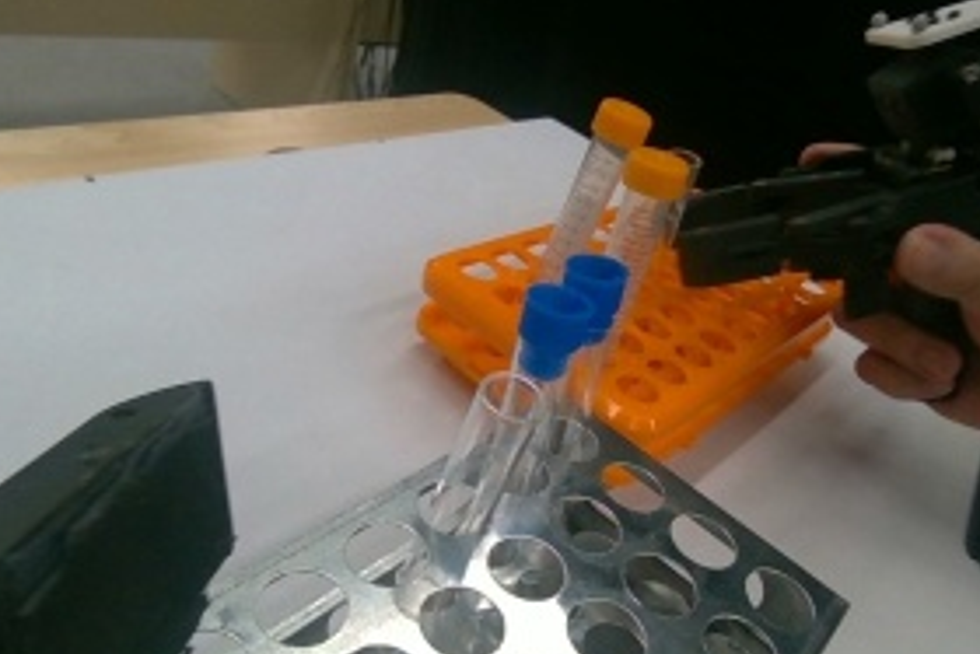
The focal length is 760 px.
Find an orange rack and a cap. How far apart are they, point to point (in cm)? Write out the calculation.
Orange rack: pixel (712, 340), depth ≈ 34.4 cm
Cap: pixel (558, 306), depth ≈ 18.0 cm
Gap in the image plane ≈ 8.0 cm
Depth gap = 34.4 - 18.0 = 16.4 cm
Total distance = √(gap in the image plane² + depth gap²) = √(8.0² + 16.4²) = 18.2 cm
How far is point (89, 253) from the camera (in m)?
0.341
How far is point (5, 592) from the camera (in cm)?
5.5
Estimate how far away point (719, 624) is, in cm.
18.1
